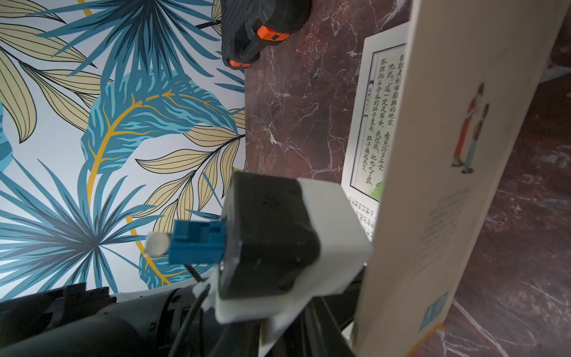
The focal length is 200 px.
### i need the depth for pixel (176, 303)
No need to be exact.
Depth: 13 centimeters.

### Not the pixel distance, the real one: how far is pixel (176, 303) from pixel (517, 297)? No need to be exact.
About 25 centimeters.

### How far does pixel (370, 162) lie from the point of view of this shot? No need to be exact.
25 centimeters, roughly.

### Work out how far pixel (309, 327) is from the camera's viewpoint. No need to be exact.
Pixel (309, 327) sits about 7 centimeters away.

